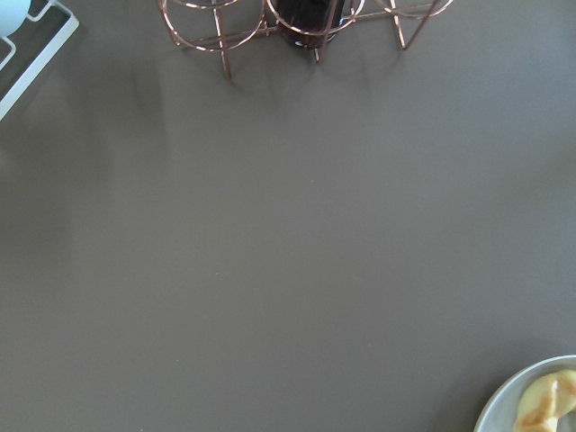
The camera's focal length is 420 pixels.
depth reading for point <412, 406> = 15.0 inches.
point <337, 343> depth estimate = 15.1 inches.
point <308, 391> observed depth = 14.9 inches.
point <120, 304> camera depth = 14.8 inches.
